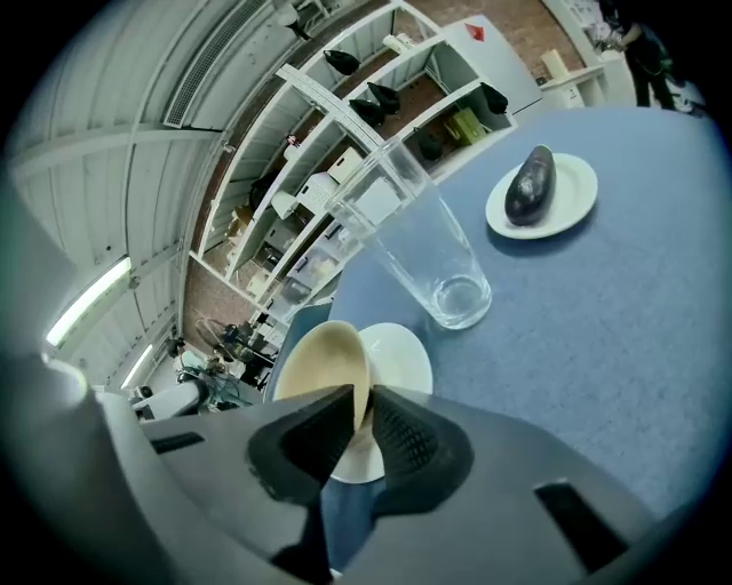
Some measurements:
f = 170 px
### I want to know how far the white saucer at (403, 351) is from the camera. Use feet.
It's 0.5 ft away.

### What's the distance from my viewpoint to the spot at (273, 274) in feet?
About 5.1 ft.

### which of the spot at (271, 337) and the spot at (297, 232) does the camera see from farther away
The spot at (271, 337) is farther.

### is the spot at (270, 322) behind the spot at (213, 213) depth-wise
(Y/N)
Y

### Check whether the distance from the camera to the spot at (357, 261) exceeds 2 ft. (Y/N)
N

